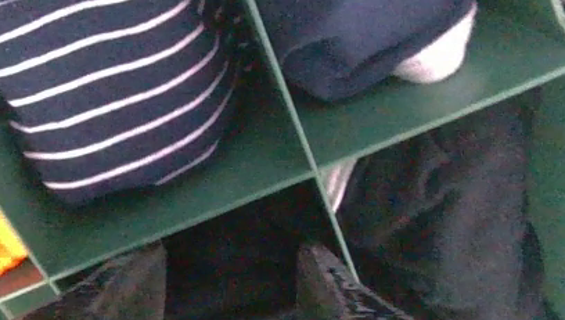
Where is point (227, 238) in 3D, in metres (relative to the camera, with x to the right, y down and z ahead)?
(-0.014, 0.020, 0.148)

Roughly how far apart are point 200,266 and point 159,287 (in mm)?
13

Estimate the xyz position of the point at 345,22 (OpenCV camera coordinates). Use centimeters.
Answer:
(1.3, -2.8, 12.2)

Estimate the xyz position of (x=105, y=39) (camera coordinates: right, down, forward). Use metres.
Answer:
(-0.033, -0.022, 0.110)

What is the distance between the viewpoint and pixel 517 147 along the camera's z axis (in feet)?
0.459

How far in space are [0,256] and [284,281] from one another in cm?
6.8

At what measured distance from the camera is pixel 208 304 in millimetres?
152

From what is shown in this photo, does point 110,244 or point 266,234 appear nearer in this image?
point 110,244

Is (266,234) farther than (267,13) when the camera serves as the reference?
Yes

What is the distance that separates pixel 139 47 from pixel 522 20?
0.084 m

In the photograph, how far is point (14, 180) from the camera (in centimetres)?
12.0

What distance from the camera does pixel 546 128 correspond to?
0.147 metres

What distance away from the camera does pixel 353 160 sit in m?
0.133

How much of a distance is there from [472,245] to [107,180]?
3.33 inches

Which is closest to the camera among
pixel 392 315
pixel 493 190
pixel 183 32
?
pixel 392 315

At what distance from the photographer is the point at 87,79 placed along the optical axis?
11.2 cm

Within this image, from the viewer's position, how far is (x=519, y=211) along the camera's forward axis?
0.484ft

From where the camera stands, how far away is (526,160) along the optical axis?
14.6 cm

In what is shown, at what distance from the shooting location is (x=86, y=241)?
12.4cm

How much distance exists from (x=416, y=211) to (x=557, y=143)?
4.0 centimetres

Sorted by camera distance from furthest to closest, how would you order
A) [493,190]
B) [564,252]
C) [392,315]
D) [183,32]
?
1. [564,252]
2. [493,190]
3. [183,32]
4. [392,315]

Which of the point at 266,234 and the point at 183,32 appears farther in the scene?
the point at 266,234

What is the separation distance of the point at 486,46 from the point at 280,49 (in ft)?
0.153
